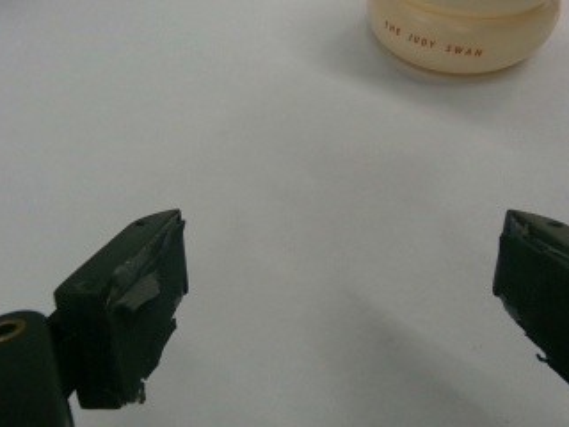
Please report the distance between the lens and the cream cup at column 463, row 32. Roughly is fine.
The cream cup at column 463, row 32 appears at a camera distance of 18 cm.

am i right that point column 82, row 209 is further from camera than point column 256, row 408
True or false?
true

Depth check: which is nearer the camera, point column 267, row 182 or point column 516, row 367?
The nearer to the camera, of point column 267, row 182 and point column 516, row 367, is point column 516, row 367.

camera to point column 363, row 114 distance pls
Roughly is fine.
Measured from the camera, point column 363, row 114 is 19 cm away.

